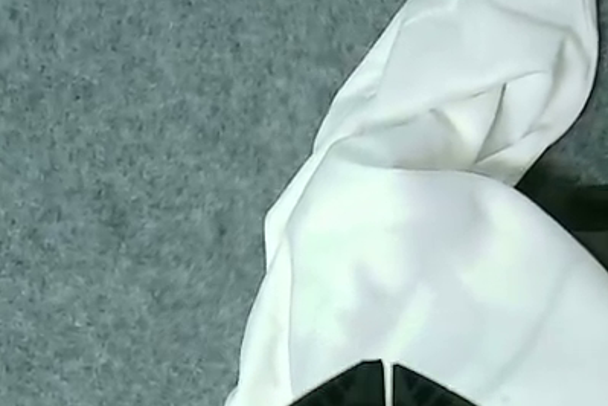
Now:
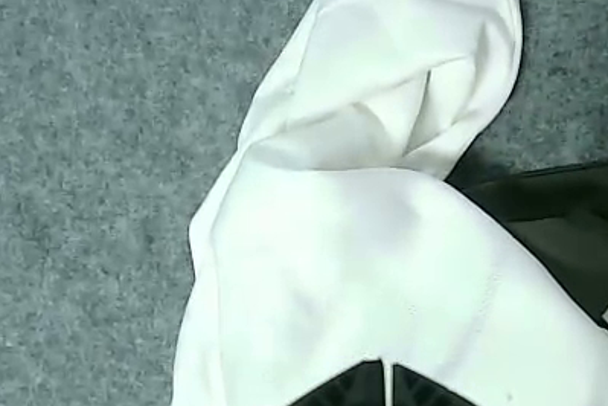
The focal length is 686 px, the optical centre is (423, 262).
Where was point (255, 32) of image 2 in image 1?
[339, 40]
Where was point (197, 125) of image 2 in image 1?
[277, 125]
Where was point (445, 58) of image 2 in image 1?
[522, 72]
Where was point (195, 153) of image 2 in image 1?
[273, 151]
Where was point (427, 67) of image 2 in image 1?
[504, 80]
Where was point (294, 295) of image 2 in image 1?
[366, 287]
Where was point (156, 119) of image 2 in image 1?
[238, 117]
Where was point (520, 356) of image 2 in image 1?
[584, 358]
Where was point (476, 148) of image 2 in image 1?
[544, 160]
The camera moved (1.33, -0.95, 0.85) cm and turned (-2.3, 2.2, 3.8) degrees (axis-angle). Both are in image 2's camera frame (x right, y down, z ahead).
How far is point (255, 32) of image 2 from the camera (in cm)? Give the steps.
Same point in image 1: (339, 40)
Lens distortion: small
With the camera's turn undone = (339, 40) rotated by (2.3, -2.2, -3.8) degrees = (295, 15)
Shift in x = 295 − 255 = 40 px
Pixels from centre = 295 − 423 = -128 px
Depth = (focal length × move right − pixels from centre × move ahead) / shift = (686 × 1.33 − (-128) × 0.85) / 40 = (912.38 − (-108.8)) / 40 = 1021.18 / 40 = 25.5 cm
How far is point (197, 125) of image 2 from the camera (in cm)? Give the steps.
Same point in image 1: (277, 125)
Lens distortion: small
With the camera's turn undone = (277, 125) rotated by (2.3, -2.2, -3.8) degrees = (238, 106)
Shift in x = 238 − 197 = 41 px
Pixels from centre = 238 − 423 = -185 px
Depth = (focal length × move right − pixels from centre × move ahead) / shift = (686 × 1.33 − (-185) × 0.85) / 41 = (912.38 − (-157.25)) / 41 = 1069.63 / 41 = 26.1 cm
